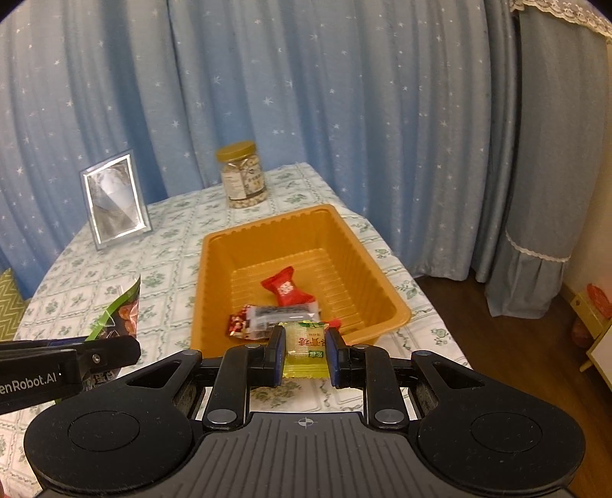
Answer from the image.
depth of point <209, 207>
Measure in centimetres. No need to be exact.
69 cm
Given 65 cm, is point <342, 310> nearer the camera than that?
yep
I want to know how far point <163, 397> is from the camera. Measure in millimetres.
60 mm
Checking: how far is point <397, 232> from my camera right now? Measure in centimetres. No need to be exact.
109 cm
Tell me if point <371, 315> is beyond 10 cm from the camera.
yep
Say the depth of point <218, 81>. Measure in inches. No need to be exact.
29 in
